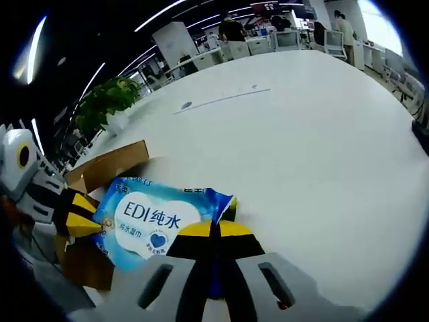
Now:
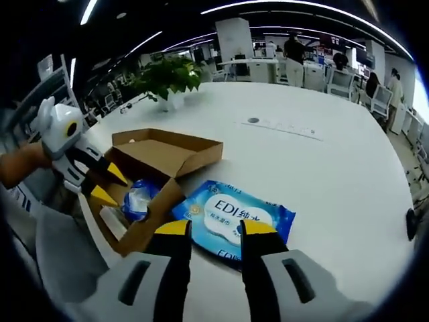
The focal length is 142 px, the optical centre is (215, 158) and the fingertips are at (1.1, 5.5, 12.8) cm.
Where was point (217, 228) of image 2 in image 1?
[129, 244]
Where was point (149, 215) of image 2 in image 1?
[76, 240]
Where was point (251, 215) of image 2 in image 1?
[166, 215]
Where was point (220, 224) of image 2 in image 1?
[131, 237]
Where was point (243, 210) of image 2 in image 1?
[156, 211]
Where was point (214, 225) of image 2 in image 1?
[126, 241]
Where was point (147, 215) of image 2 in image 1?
[75, 241]
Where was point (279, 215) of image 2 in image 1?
[211, 203]
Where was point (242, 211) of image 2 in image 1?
[155, 212]
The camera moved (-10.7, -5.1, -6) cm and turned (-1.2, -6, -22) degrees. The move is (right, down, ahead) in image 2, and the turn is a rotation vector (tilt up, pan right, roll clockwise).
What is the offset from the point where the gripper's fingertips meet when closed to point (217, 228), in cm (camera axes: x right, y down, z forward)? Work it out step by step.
Match in image 1: (129, 244)
Lens distortion: too large to triangulate
Estimated depth: about 18.3 cm
Right of the camera: about 0.3 cm
Down from the camera: about 9.9 cm
Offset = (right, down, depth) - fingertips = (0.3, 9.9, 18.3) - (1.1, 5.5, 12.8) = (-0.8, 4.4, 5.5) cm
Would closing now pinch that exact spot? no
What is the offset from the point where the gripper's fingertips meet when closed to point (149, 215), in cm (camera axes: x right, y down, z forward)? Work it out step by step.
Match in image 1: (76, 240)
Lens distortion: too large to triangulate
Estimated depth: about 17.8 cm
Right of the camera: about -9.6 cm
Down from the camera: about 8.2 cm
Offset = (right, down, depth) - fingertips = (-9.6, 8.2, 17.8) - (1.1, 5.5, 12.8) = (-10.7, 2.7, 5.0) cm
Would closing now pinch that exact spot? no
